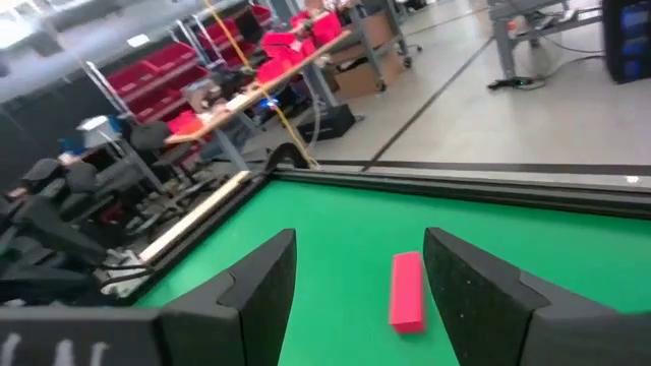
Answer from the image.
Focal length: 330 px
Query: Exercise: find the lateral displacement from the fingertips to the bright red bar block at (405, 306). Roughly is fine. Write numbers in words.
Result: Two inches right.
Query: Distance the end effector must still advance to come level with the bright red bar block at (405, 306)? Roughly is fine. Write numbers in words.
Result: Five inches.
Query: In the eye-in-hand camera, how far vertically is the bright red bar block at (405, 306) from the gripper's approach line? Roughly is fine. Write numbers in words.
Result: Five inches down.
